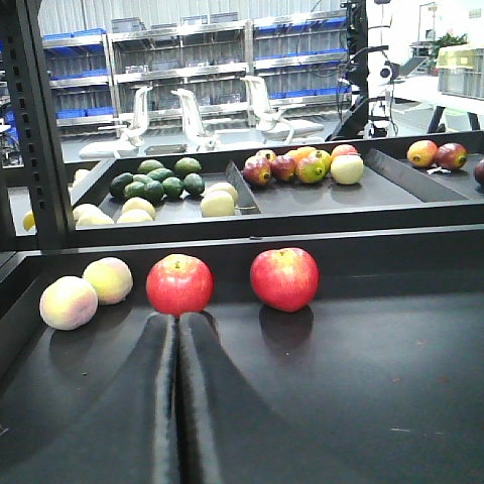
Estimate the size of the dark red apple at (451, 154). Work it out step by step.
True span ≈ 7.2 cm
Edges: (445, 168), (457, 143)
Span in pixels = √((457 - 445)² + (168 - 143)²) = 28 px
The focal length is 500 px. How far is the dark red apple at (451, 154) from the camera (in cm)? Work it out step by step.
Depth = focal length · true span / span in pixels = 500 · 7.2 / 28 = 128.6 cm
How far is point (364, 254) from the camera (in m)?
0.809
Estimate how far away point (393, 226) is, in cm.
90.6
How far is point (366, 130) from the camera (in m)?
2.303
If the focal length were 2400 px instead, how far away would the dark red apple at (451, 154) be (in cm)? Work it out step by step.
Depth = focal length · true span / span in pixels = 2400 · 7.2 / 28 = 617.1 cm
